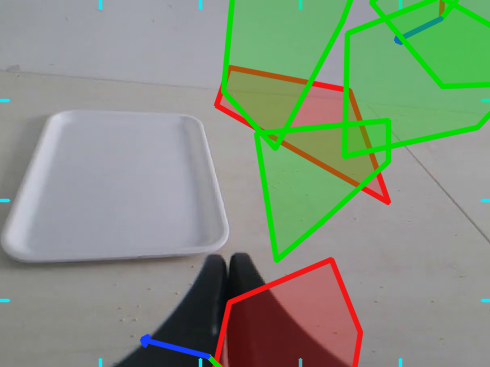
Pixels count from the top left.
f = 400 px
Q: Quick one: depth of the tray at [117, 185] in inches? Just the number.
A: 17.3
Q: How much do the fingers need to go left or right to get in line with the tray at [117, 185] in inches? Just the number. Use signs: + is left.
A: 4.8
